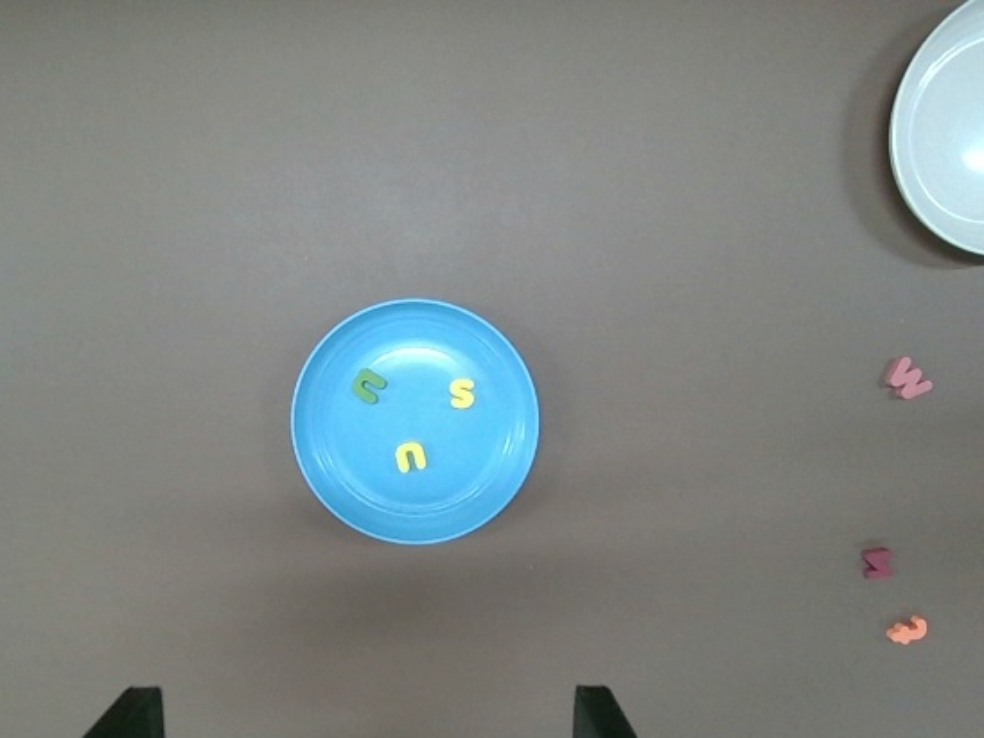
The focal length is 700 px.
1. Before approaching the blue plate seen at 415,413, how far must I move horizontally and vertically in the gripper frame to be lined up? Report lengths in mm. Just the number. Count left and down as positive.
[-10, -47]
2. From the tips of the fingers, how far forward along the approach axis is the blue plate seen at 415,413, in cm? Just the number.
41.2
